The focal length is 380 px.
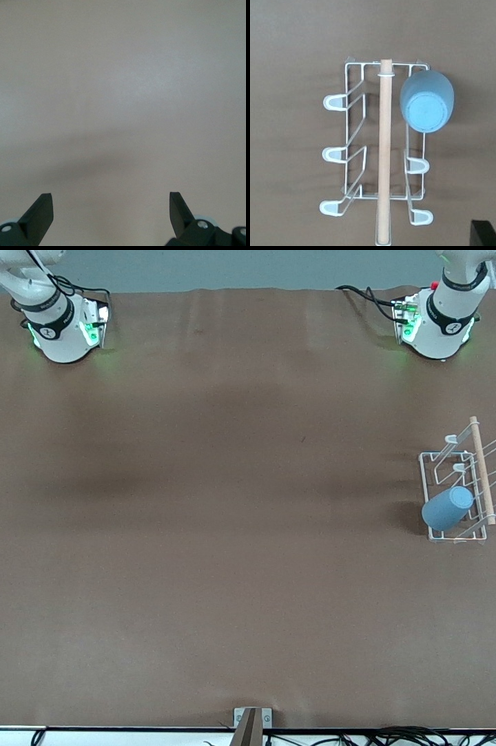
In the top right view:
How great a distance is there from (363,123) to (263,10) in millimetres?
242

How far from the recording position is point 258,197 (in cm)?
66.6

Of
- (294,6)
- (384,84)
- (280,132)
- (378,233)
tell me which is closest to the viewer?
(384,84)

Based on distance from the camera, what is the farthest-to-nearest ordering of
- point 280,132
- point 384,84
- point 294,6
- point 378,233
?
point 280,132, point 294,6, point 378,233, point 384,84

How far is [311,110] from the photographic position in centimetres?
62.8

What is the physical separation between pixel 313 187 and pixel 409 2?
0.347 meters

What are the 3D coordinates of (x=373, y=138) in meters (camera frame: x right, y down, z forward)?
(0.000, 0.025, 0.632)

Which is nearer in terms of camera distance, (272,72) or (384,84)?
(384,84)

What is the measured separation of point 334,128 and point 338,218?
160 mm

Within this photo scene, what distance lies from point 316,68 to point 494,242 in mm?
516

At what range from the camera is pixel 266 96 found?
0.626m

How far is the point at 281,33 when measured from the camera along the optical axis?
0.603 meters

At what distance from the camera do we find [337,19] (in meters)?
0.594

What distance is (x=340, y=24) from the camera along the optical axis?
0.596m

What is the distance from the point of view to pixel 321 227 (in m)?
0.672

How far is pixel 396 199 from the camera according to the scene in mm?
647

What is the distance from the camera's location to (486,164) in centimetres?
63.3

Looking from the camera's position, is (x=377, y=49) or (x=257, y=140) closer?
(x=377, y=49)

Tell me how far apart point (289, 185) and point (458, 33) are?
0.380 metres

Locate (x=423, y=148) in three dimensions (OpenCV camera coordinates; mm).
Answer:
(84, 41, 628)

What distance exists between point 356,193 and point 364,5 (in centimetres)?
31.3

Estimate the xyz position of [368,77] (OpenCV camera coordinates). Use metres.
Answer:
(-0.006, -0.074, 0.608)
